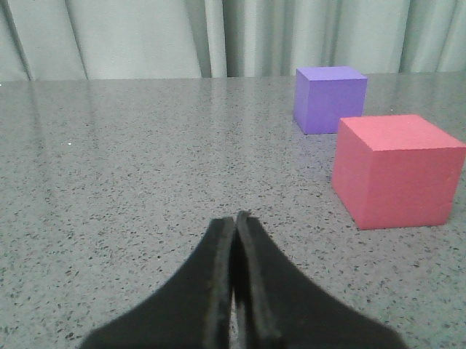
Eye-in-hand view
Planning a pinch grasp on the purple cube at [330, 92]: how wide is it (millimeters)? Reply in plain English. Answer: The physical width of the purple cube at [330, 92] comes out to 76 millimeters.
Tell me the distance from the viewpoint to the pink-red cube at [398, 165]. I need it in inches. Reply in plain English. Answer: The depth of the pink-red cube at [398, 165] is 8.7 inches.
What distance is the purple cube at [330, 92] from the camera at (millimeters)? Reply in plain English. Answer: The purple cube at [330, 92] lies at roughly 369 millimeters from the camera.
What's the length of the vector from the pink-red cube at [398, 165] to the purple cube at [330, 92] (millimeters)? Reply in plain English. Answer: The straight-line distance between the pink-red cube at [398, 165] and the purple cube at [330, 92] is 165 millimeters.
